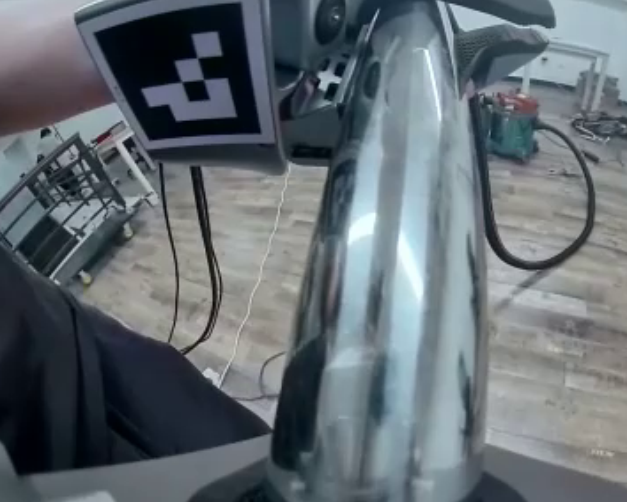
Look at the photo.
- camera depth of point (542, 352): 68.3 centimetres
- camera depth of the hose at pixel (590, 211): 102.7 centimetres
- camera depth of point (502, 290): 91.1 centimetres
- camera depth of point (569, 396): 54.2 centimetres
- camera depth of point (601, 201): 106.7 centimetres
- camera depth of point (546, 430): 51.0 centimetres
